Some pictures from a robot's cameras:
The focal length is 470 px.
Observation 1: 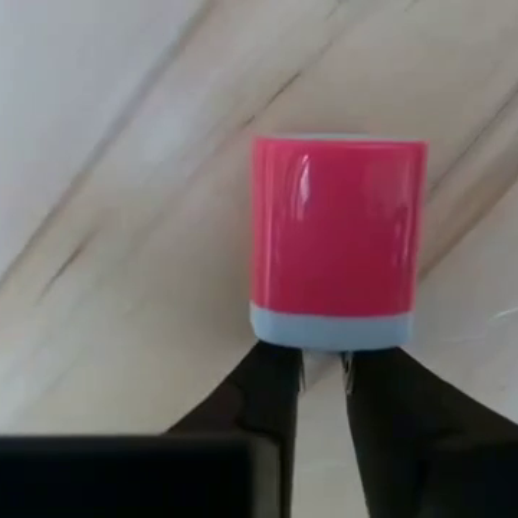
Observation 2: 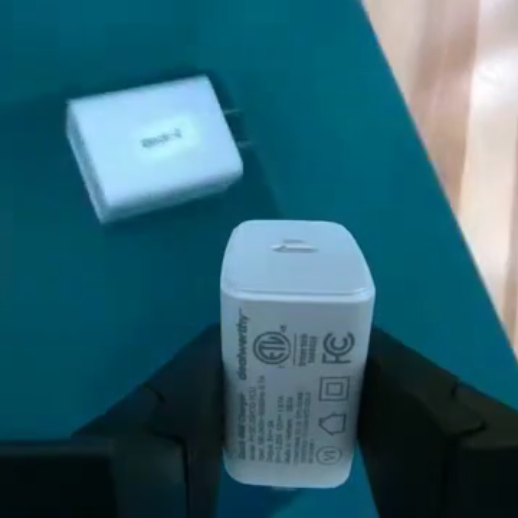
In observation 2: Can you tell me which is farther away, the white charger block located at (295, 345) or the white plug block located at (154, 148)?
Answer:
the white plug block
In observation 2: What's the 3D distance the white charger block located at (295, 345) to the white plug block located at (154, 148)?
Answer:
9 cm
